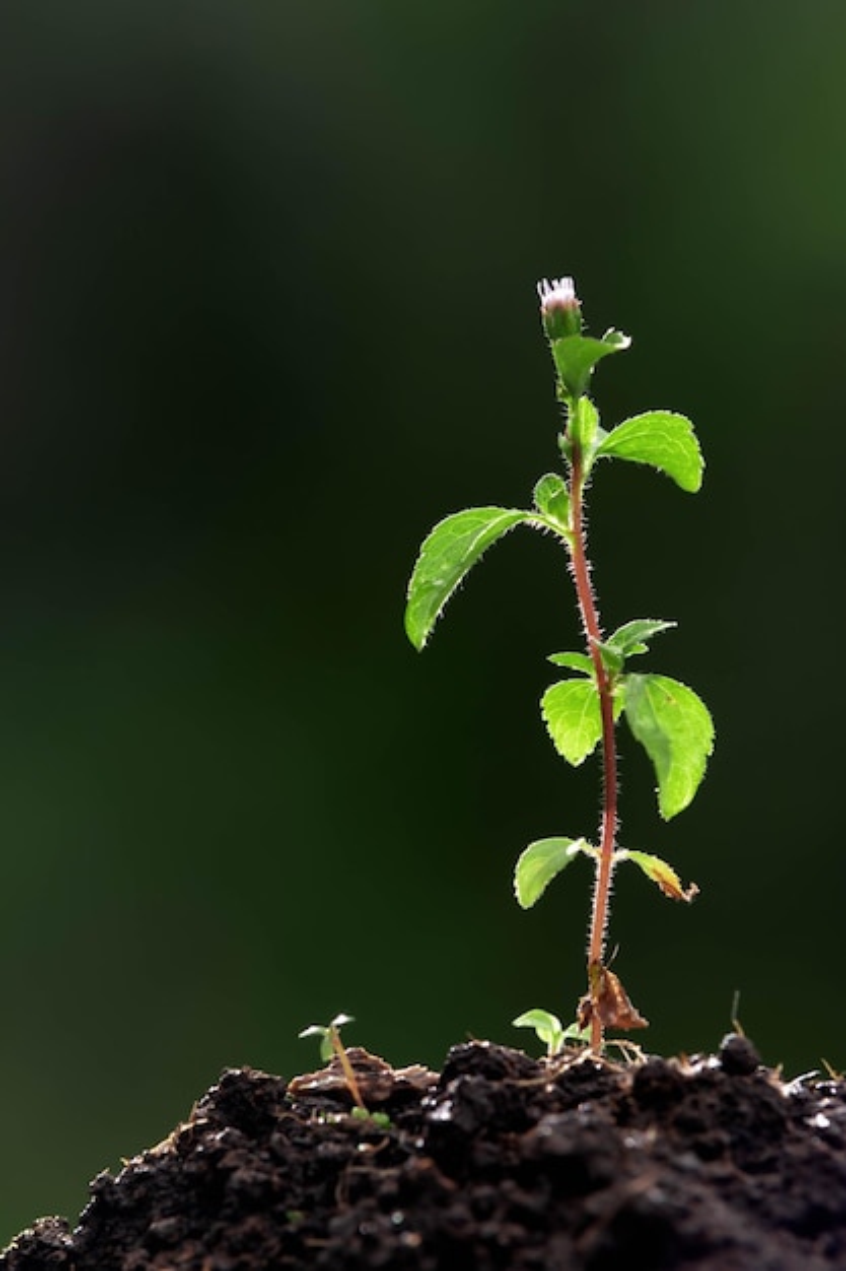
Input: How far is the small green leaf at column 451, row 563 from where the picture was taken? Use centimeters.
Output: About 26.7 cm from the camera.
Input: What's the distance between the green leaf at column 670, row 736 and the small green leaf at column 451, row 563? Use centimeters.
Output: About 3.4 cm apart.
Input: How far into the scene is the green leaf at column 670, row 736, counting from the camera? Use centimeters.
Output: It's 25.6 cm away.
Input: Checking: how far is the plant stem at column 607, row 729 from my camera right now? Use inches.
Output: Close to 10.5 in.
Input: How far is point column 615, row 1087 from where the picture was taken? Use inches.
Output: It's roughly 9.4 in from the lens.
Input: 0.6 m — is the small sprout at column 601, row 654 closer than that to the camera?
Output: yes
